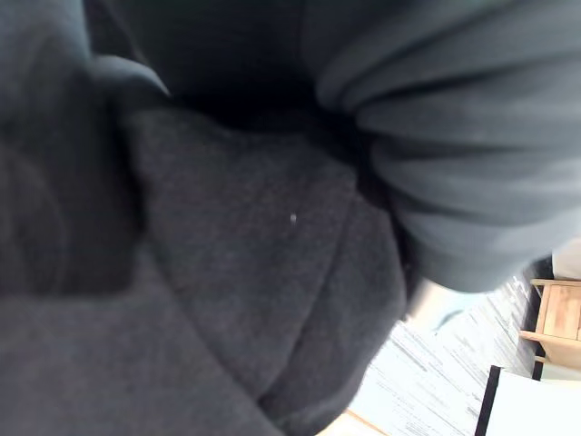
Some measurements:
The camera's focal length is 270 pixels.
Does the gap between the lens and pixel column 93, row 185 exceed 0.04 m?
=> Yes
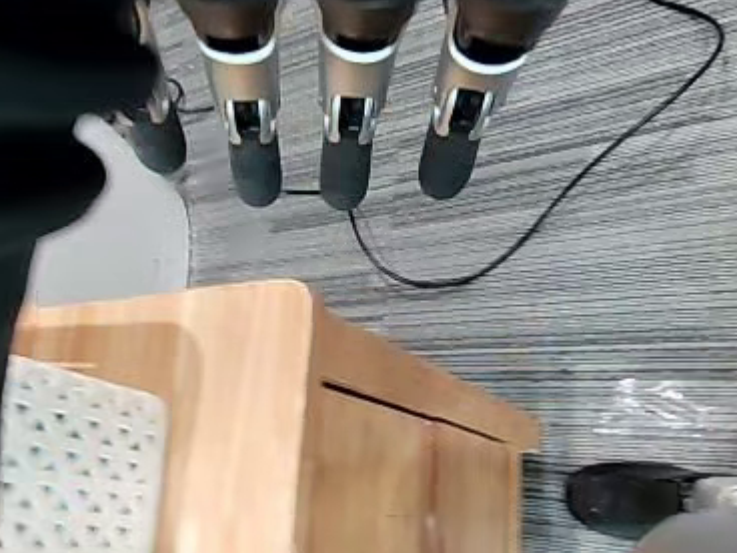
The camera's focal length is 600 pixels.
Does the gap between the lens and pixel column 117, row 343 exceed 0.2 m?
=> Yes
